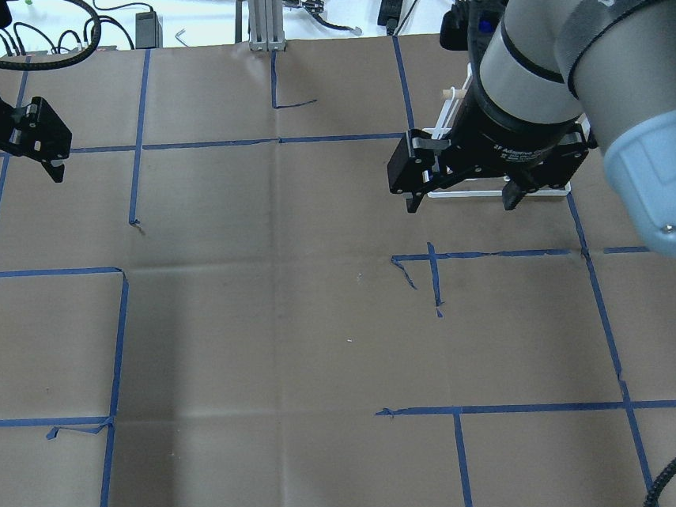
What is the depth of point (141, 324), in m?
0.855
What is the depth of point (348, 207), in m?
0.915
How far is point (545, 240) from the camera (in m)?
0.872
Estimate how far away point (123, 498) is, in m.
0.749
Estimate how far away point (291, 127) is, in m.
0.991
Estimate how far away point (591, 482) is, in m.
0.730
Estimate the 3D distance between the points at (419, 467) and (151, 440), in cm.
37.1
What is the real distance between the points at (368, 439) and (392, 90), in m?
0.625
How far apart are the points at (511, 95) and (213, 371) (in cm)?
58.5
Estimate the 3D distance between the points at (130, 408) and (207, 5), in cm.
90.9
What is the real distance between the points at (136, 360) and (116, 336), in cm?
5.1
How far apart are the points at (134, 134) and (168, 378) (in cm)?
45.9
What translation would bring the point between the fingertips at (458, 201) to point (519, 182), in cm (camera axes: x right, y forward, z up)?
2.8, -6.7, 0.7
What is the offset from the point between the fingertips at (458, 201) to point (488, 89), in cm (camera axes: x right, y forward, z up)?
-4.0, -17.1, 5.1
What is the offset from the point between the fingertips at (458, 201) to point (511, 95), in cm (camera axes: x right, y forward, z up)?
-3.2, -18.5, 4.3
